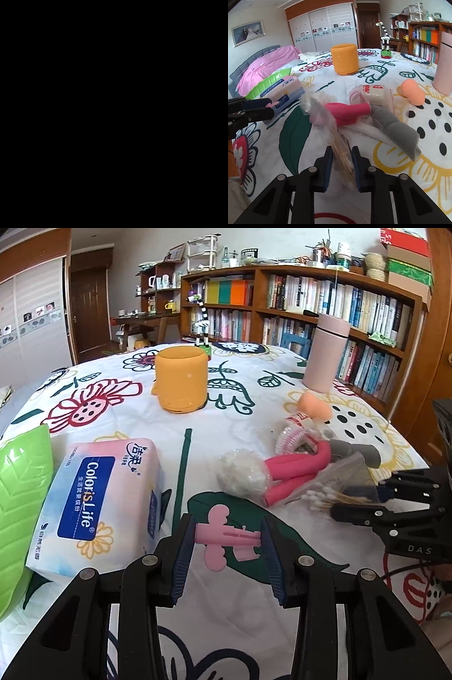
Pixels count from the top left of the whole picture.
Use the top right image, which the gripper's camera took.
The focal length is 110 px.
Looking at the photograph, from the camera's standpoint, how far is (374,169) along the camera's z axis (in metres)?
0.071

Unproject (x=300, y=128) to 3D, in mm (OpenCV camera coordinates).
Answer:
(-66, 26, 169)

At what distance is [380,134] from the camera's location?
0.425 ft

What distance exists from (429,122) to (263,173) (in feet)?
0.928

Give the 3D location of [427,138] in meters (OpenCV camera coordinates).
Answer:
(0.126, 0.034, 0.110)

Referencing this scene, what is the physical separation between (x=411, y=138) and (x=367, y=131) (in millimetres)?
63

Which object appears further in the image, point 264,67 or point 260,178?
point 264,67

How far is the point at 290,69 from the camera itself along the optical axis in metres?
0.324

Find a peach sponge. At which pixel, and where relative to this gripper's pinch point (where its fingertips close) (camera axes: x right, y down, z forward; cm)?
(413, 93), offset (12.0, -8.3, 2.4)

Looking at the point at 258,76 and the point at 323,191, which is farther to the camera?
the point at 258,76

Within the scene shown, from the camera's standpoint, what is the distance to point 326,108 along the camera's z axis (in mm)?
138

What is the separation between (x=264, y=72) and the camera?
1193mm

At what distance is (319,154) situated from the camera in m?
0.129

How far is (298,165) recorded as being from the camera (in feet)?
0.397

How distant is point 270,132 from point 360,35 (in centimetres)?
390.0

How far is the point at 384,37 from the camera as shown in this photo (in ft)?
1.041

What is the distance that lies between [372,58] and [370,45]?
16.907 ft
